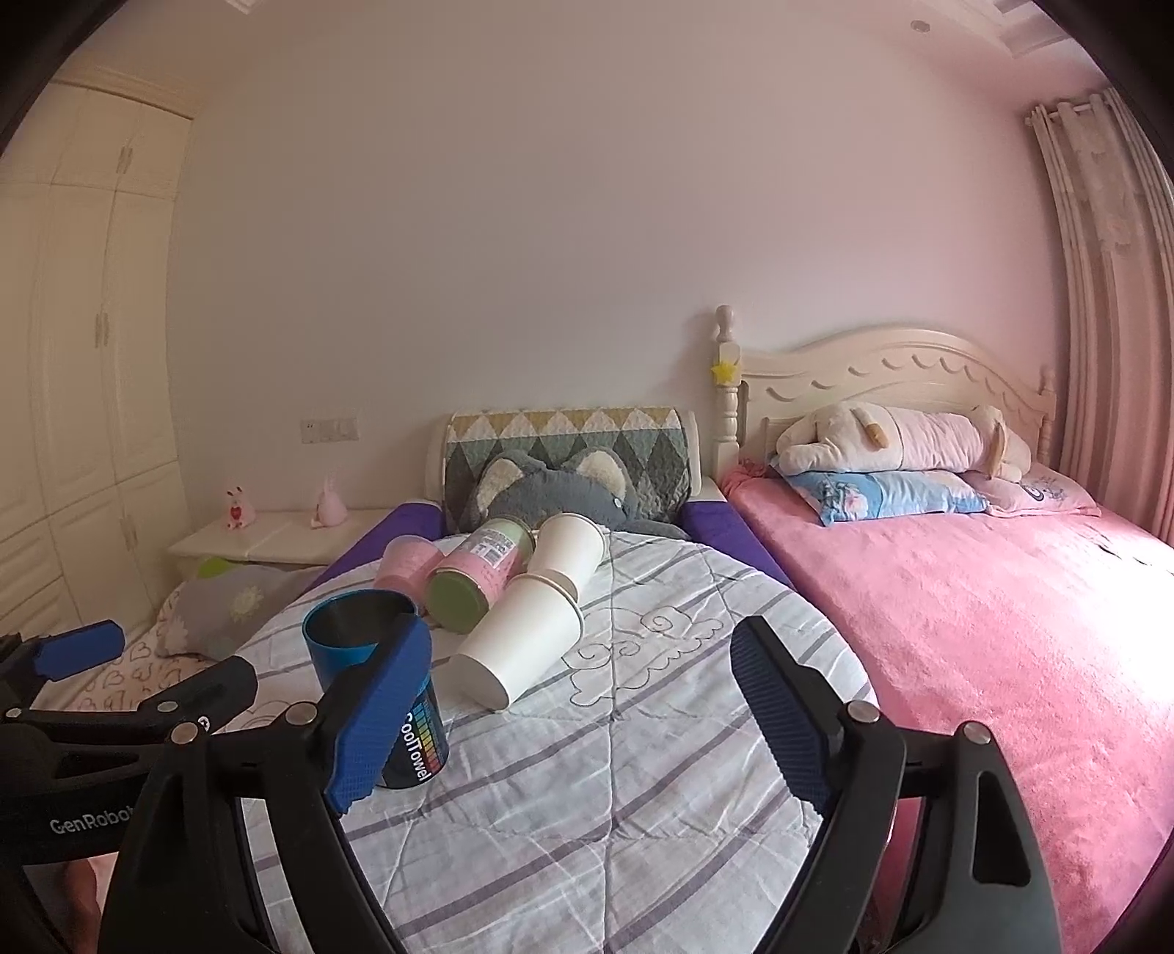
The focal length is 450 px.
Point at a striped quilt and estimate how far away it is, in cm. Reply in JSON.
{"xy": [625, 809], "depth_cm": 20.6}
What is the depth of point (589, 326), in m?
1.269
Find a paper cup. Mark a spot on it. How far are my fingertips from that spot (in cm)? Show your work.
Where the fingertips would meet: pixel (581, 628), depth: about 12.9 cm
Paper cup: pixel (536, 621), depth: about 31.1 cm
Ahead = object depth - fingertip depth = 31.1 - 12.9 = 18.2 cm
Right of the fingertips: about -3.1 cm
Down from the fingertips: about 4.6 cm
Total distance = sqrt(ahead^2 + right^2 + down^2) = sqrt(18.2^2 + (-3.1)^2 + 4.6^2) = 19.0 cm
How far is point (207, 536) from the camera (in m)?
1.252
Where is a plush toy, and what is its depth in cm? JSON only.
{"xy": [850, 435], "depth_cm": 106.6}
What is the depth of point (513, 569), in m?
0.432
